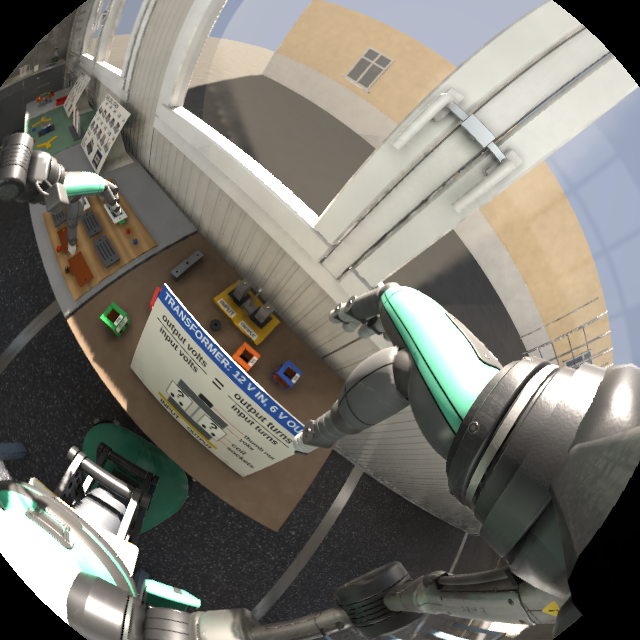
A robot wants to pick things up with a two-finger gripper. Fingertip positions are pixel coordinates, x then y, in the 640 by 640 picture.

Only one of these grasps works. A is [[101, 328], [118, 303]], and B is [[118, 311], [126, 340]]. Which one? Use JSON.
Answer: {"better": "A", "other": "finger_hits_object"}

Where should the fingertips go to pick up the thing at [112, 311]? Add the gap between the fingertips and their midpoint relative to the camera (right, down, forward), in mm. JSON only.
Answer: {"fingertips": [[105, 330], [126, 310]], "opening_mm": 85, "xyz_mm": [-549, 0, 476]}

